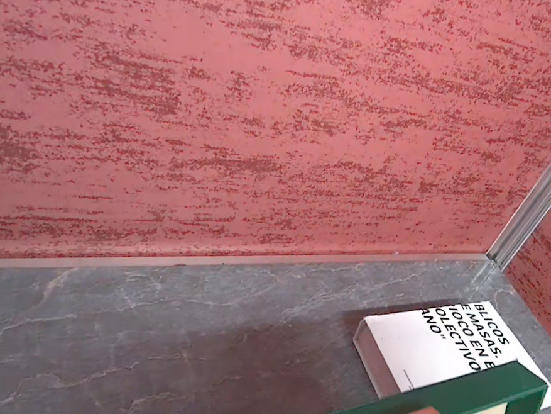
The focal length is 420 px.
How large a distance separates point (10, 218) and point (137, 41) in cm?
22.7

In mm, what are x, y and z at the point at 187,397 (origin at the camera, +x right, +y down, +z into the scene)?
(-82, 175, 415)

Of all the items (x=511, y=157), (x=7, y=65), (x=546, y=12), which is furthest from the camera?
(x=511, y=157)

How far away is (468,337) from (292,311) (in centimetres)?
23.0

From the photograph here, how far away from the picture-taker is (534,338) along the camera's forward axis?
59.9 cm

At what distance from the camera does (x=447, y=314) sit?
527 mm

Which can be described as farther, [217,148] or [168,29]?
[217,148]

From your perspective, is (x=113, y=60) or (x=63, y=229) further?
(x=63, y=229)

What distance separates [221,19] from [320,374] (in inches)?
13.90

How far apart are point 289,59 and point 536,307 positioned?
2.010 ft

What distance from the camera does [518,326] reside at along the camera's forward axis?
61.1 centimetres

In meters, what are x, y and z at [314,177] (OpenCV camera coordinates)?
(0.056, -0.035, 0.561)

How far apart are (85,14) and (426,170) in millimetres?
442

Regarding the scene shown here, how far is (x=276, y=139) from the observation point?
1.672 ft

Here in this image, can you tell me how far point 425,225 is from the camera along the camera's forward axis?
686mm

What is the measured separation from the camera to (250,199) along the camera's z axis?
0.557m

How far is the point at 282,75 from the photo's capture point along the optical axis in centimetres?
46.4

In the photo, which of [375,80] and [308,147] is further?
[308,147]

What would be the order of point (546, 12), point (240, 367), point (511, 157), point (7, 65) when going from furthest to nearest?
point (511, 157), point (546, 12), point (240, 367), point (7, 65)

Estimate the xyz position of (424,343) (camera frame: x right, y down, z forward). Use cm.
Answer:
(18.2, 15.6, 48.0)

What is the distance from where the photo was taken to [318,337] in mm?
505

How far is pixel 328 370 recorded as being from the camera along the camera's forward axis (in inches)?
18.55

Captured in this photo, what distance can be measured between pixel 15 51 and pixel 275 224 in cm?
31.9
